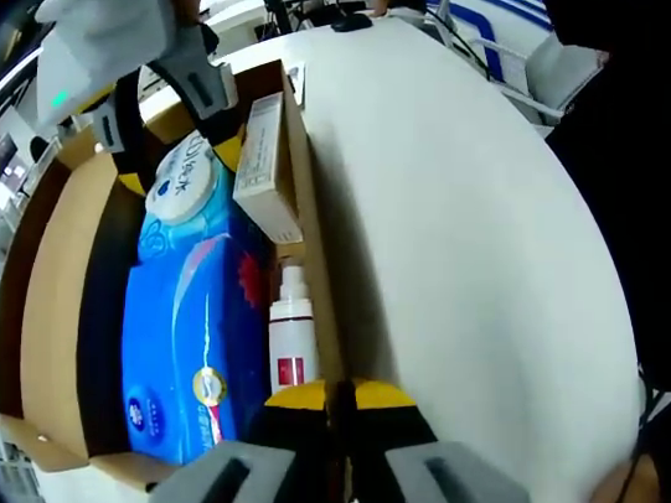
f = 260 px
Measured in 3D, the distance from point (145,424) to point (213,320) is 8.2cm.
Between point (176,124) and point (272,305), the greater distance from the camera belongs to point (176,124).
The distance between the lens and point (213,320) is 12.0cm.
